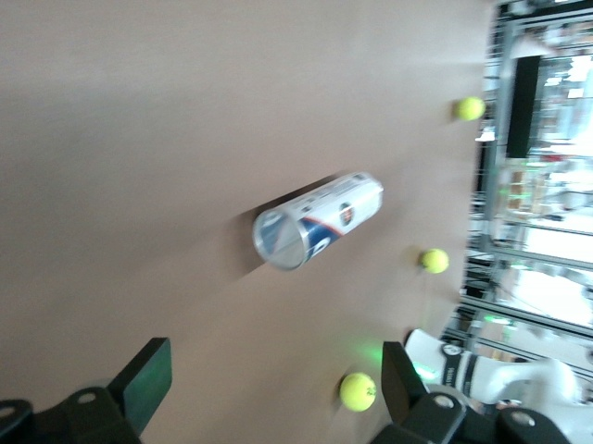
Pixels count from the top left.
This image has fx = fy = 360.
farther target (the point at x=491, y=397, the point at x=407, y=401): the point at x=491, y=397
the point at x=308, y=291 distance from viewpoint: 54.5 centimetres
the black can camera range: black can not found
